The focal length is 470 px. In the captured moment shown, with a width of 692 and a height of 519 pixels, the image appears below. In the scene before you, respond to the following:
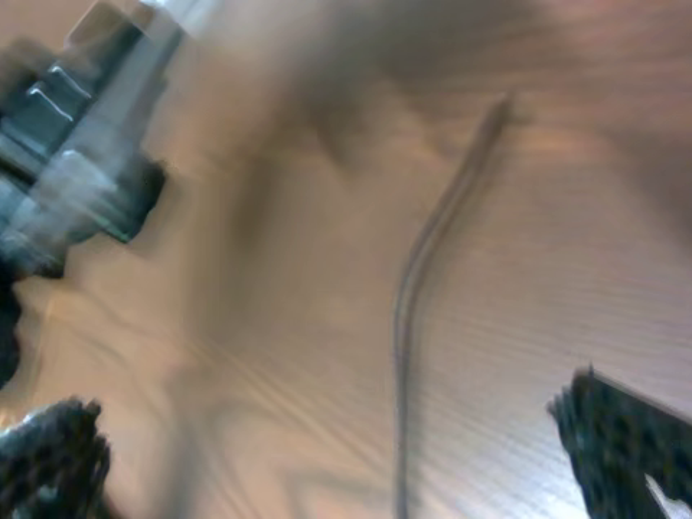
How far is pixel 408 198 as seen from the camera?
0.276 meters

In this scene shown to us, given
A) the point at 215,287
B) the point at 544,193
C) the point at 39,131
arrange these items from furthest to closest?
the point at 215,287 → the point at 544,193 → the point at 39,131

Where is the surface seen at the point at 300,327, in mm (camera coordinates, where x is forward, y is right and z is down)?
(326, -32, 48)

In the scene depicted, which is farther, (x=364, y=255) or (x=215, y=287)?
(x=215, y=287)

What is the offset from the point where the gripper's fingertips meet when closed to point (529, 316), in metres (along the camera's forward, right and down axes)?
(0.120, 0.088, -0.009)

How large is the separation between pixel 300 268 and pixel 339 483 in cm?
14.3

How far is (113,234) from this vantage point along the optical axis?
22.3 cm

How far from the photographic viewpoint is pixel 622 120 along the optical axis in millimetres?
202

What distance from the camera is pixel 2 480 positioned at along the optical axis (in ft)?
0.215

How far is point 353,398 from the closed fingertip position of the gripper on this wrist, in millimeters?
192

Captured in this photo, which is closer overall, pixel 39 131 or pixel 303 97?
pixel 39 131

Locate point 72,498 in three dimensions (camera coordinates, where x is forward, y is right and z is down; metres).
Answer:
(0.083, -0.051, 0.044)

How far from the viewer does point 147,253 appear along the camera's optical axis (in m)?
0.550

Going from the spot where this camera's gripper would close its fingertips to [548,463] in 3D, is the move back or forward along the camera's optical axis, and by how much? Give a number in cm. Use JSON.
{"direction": "forward", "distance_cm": 10.3}

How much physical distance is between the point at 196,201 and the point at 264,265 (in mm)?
157

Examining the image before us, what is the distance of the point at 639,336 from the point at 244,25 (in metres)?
0.446

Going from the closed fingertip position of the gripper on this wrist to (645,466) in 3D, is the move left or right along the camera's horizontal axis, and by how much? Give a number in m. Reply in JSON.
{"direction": "right", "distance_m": 0.053}

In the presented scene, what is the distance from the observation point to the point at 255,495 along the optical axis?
329mm

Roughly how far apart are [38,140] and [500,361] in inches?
8.78

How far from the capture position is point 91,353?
0.634 metres

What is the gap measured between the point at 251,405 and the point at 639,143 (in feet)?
0.955

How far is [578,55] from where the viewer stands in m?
0.220

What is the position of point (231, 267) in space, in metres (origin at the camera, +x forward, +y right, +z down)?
(0.406, -0.101, 0.007)

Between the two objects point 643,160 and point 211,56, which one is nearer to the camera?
point 643,160

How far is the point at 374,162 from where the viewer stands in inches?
11.87

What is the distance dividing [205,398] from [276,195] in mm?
187

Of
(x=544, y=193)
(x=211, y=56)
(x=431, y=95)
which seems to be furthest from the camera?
(x=211, y=56)
